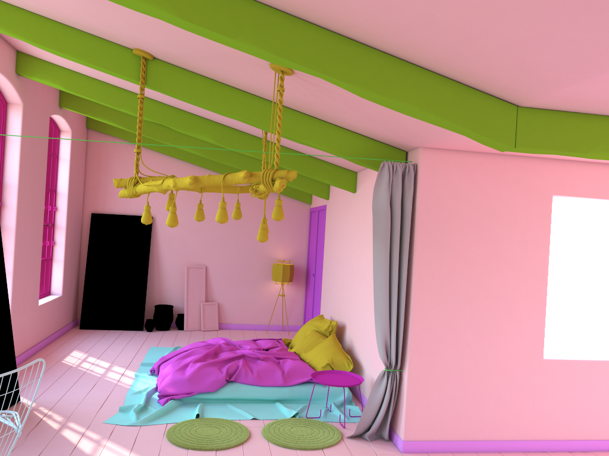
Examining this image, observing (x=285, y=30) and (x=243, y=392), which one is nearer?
(x=285, y=30)

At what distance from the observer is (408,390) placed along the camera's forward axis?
16.5 ft

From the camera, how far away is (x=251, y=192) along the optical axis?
4.58 metres

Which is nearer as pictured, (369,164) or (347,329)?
(369,164)

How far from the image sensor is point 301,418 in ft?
18.8

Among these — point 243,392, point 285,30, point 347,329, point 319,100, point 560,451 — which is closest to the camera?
point 285,30

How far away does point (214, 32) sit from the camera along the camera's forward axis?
10.0 feet

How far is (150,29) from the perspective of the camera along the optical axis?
13.8ft

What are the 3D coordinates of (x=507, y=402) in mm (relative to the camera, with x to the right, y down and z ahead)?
(2007, 1670, 5211)

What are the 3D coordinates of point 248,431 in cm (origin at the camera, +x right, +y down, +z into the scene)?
(-56, 198, 527)

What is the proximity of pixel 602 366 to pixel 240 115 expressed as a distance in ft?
14.5

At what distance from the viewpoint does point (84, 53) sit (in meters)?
4.86

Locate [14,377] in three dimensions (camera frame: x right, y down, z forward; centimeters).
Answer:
(-316, 157, 575)

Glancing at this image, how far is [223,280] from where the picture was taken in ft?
35.2

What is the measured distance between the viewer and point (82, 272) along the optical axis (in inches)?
405

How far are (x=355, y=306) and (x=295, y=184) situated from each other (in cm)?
285

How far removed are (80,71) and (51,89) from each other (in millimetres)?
1723

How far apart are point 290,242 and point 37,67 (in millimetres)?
5741

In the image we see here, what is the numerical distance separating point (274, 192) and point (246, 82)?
4.23 feet

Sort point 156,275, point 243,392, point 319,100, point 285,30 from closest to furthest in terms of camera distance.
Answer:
1. point 285,30
2. point 319,100
3. point 243,392
4. point 156,275

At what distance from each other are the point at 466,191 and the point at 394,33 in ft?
8.27

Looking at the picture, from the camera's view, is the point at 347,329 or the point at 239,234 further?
the point at 239,234

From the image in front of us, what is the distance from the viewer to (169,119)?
693cm
